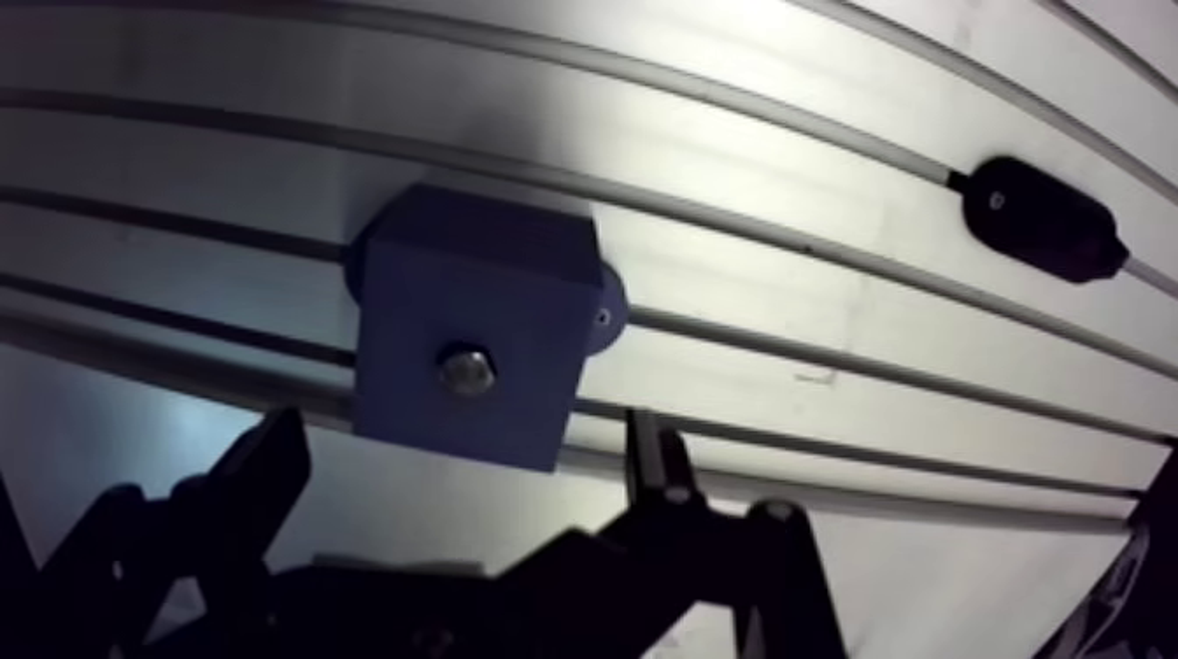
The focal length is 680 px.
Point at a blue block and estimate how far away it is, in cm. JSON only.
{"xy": [481, 263], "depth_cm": 20.1}
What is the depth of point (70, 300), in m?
0.272
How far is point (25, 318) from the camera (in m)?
0.274
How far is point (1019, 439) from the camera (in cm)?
33.1
